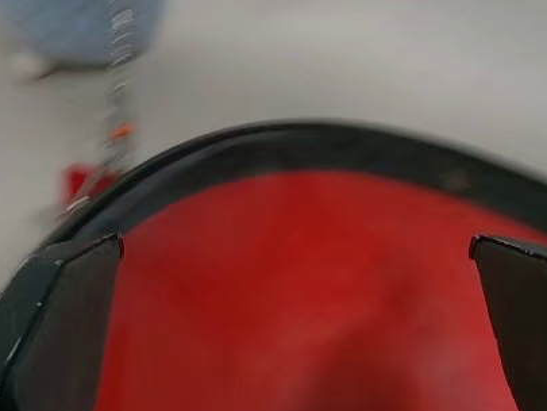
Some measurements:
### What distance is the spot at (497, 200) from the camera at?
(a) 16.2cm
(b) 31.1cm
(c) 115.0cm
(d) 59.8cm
(a)

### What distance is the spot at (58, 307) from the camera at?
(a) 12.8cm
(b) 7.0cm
(b)

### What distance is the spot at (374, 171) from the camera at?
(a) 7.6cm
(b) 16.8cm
(b)

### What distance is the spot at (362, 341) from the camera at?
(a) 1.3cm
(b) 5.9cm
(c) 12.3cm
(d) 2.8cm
(c)

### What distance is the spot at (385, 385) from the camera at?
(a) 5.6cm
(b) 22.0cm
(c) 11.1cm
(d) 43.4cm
(c)

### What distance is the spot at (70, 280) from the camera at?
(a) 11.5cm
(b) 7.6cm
(b)

